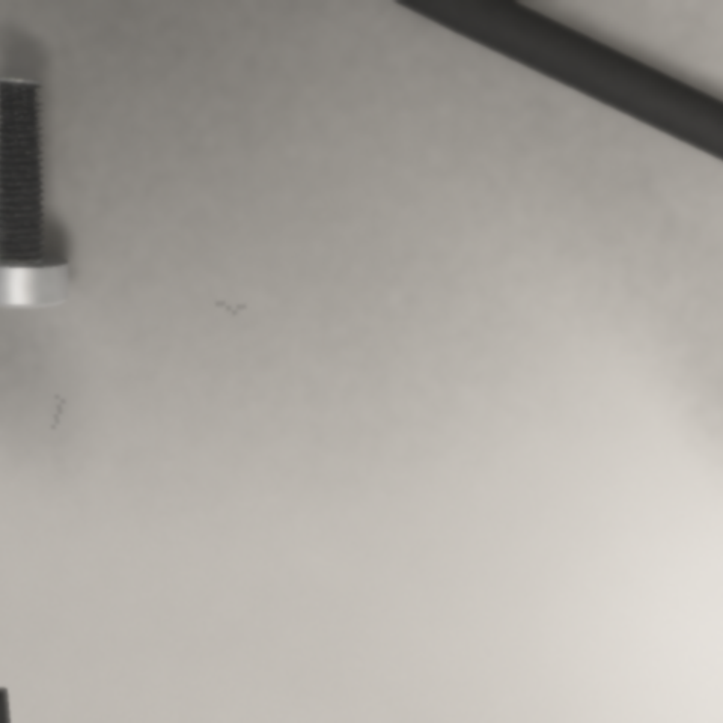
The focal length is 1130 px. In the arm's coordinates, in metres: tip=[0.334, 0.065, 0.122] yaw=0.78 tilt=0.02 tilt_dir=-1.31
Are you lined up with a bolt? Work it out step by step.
Bolt: at (18, 211)
Spot straight below the gripper: (472, 569)
Gap right in the image ≈ -0.055 m
Gap up in the image ≈ 0.048 m
Image right, in the arm's axes = (cos(yaw), sin(yaw)) = (cos(0.78), sin(0.78)) = (0.711, 0.703)
Image up, in the arm's axes = (-sin(yaw), cos(yaw)) = (-0.703, 0.711)
Move = gap right · image right + gap up · image up = -0.055 · (0.711, 0.703) + 0.048 · (-0.703, 0.711) = (-0.073, -0.005) m
Goal = tip + move = (0.334, 0.065) + (-0.073, -0.005) = (0.261, 0.060) m
Length of the move = √((-0.073)² + (-0.005)²) = 0.073 m
Lined up (within 0.02 m)? 0.073 ≥ 0.02, so no
